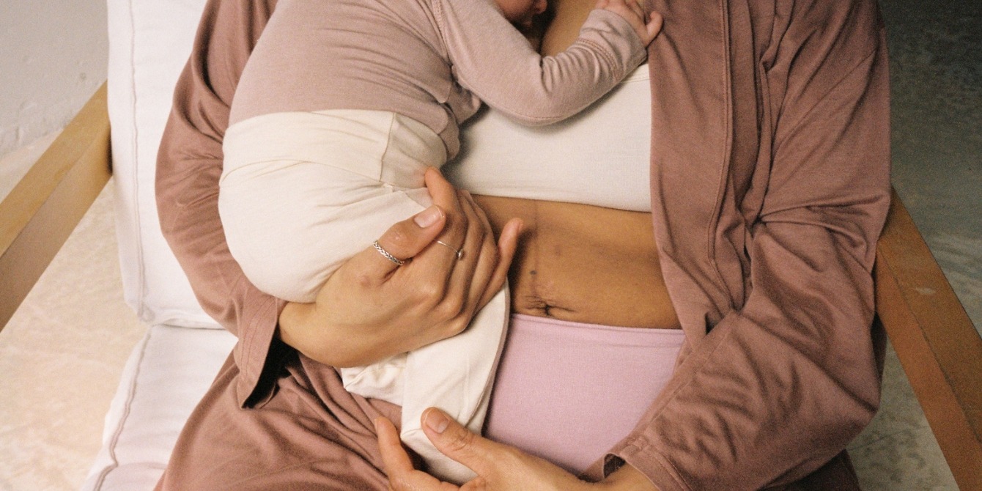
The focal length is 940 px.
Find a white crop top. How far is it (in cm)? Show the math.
Location: (565, 152)
Edge pixels: (443, 170), (649, 141)
Apparent span = √((649 − 443)² + (170 − 141)²) = 208 px
True span ≈ 13.0 cm
Depth = focal length × true span / apparent span = 940 × 13.0 / 208 = 58.8 cm
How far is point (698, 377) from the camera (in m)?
0.54
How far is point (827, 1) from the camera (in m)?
0.58
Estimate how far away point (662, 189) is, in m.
0.57
